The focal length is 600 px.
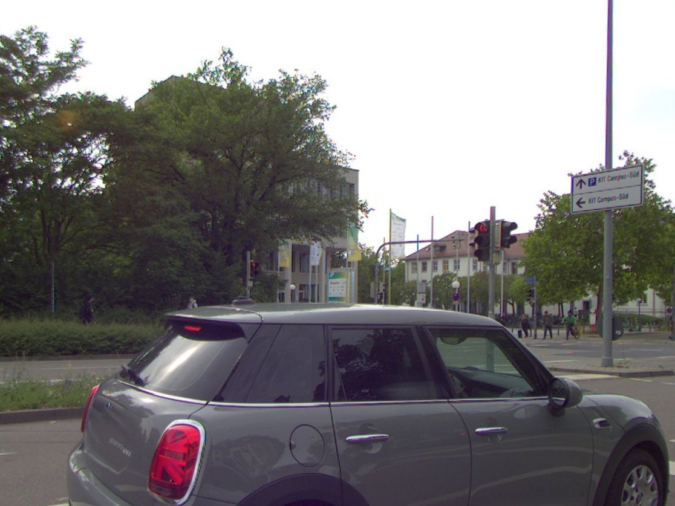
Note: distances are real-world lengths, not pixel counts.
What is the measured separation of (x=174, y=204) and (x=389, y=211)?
2711 centimetres

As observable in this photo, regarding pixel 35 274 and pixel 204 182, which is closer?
pixel 35 274

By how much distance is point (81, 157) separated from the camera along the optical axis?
22.3 metres

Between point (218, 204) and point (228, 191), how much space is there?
1007mm

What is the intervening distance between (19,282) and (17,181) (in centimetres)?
394

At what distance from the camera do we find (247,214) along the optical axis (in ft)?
114

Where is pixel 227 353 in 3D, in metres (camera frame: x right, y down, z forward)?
(-0.51, 0.44, 2.65)

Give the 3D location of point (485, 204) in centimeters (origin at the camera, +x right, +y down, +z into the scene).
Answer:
(304, -95, 1313)

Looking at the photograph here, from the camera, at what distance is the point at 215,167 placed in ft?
105

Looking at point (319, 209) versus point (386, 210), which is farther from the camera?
point (386, 210)

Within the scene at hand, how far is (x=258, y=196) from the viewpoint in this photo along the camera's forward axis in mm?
37215

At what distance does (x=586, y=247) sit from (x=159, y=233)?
32.2 meters

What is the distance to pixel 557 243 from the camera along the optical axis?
45.2 metres

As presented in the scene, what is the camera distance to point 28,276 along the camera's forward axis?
23.4 metres

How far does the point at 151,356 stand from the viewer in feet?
10.8

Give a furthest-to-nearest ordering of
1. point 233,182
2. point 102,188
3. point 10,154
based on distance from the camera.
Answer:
point 233,182, point 102,188, point 10,154

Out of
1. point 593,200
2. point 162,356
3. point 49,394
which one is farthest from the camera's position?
point 593,200

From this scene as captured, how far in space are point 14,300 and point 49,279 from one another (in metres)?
1.55

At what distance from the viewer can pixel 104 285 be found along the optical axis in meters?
24.7

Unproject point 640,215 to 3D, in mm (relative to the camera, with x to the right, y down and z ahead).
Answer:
(20036, -2274, 43324)

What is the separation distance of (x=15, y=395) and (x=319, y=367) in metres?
5.16

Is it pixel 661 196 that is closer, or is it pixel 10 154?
pixel 10 154

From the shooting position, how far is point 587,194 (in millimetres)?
16167
